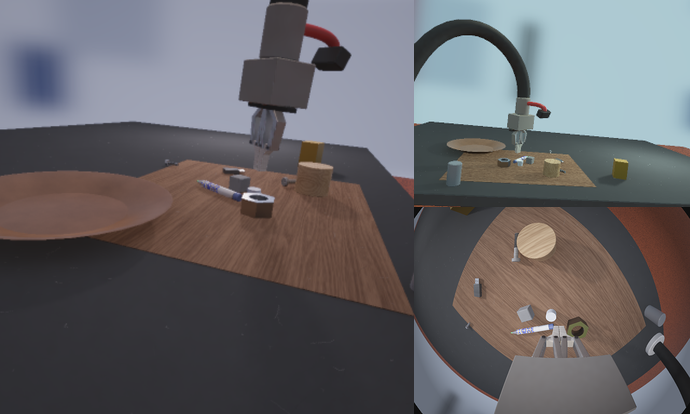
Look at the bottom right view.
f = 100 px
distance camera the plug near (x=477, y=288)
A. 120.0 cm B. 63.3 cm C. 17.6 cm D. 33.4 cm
C.
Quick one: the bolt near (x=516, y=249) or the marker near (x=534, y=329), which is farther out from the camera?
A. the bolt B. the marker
B.
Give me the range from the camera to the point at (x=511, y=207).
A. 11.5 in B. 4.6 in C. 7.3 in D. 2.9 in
B.
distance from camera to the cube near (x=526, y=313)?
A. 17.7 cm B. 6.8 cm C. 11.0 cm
A.
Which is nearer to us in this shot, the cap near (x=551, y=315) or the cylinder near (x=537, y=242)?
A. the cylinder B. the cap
A.
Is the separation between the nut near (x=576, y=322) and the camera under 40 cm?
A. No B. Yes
B.
